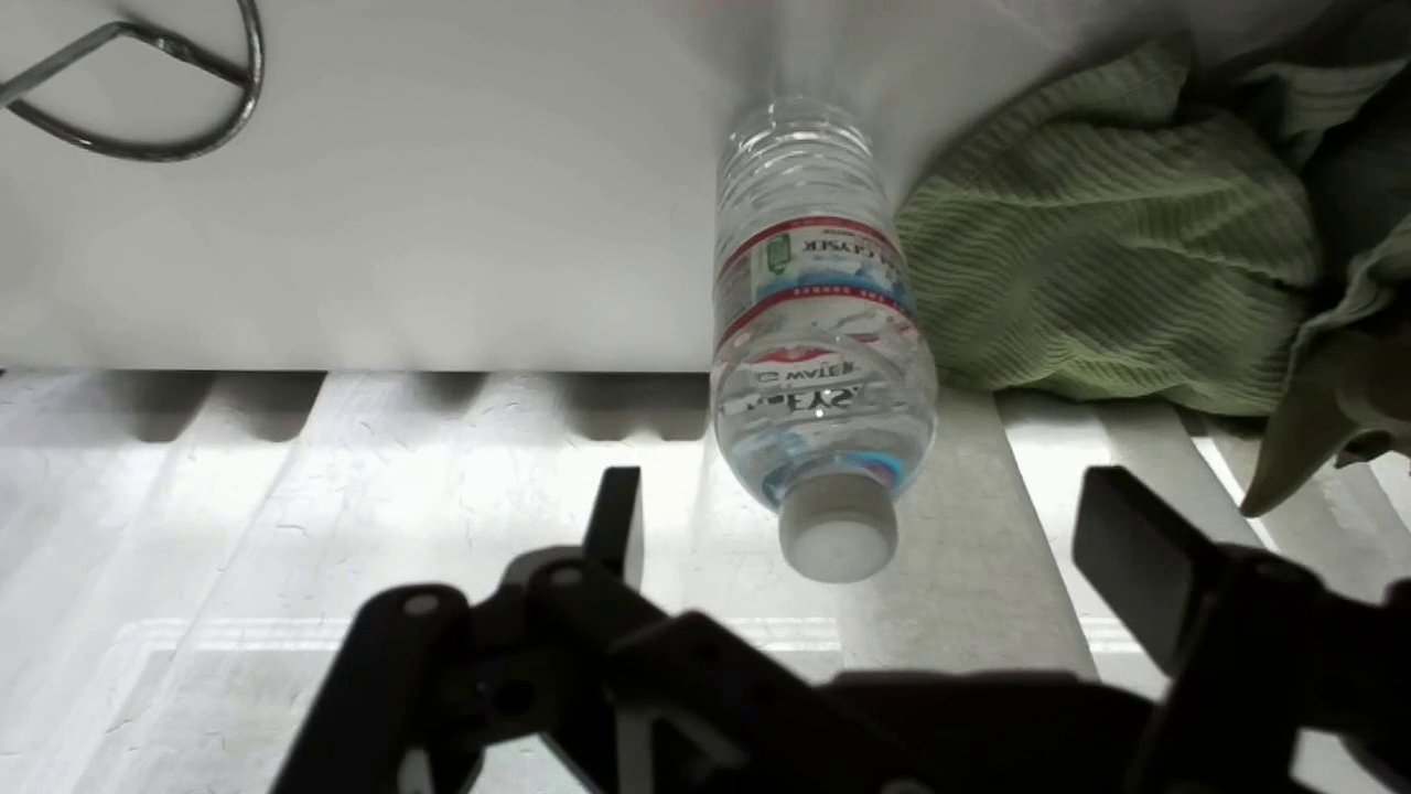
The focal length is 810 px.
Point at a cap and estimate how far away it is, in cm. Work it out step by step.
Position in the image: (835, 511)
Edges: (779, 528), (896, 528)
Span in the image = 896 - 779 = 117 px
True span ≈ 2.7 cm
Distance = focal length * true span / span in the image = 810 * 2.7 / 117 = 18.7 cm
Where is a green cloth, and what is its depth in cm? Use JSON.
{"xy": [1109, 224], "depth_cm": 32.2}
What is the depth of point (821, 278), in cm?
21.3
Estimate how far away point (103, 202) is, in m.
0.352
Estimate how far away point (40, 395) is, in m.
0.416
